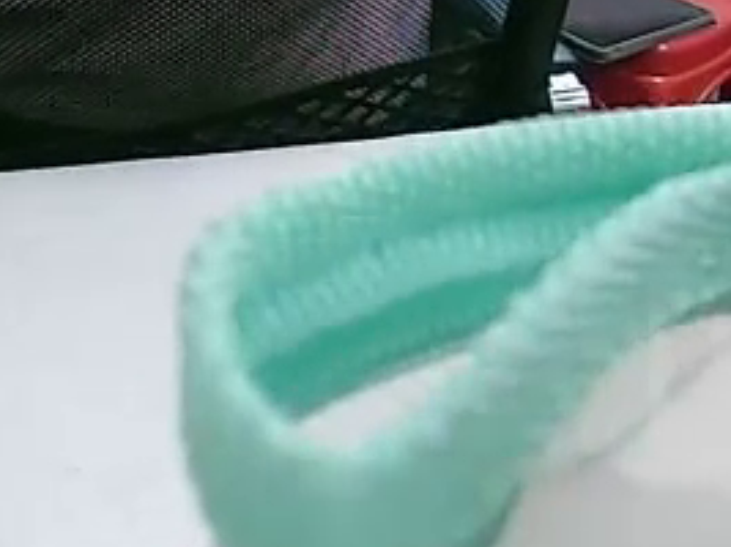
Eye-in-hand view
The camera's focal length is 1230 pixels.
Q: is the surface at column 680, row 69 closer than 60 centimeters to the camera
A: no
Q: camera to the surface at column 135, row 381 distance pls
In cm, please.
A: The depth is 40.1 centimeters.
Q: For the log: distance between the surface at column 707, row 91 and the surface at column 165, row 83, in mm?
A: Close to 925 millimeters.
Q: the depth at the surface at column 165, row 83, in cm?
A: About 73.1 centimeters.
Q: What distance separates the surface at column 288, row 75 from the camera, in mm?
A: Around 753 millimeters.
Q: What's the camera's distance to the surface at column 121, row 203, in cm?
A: Approximately 49.4 centimeters.
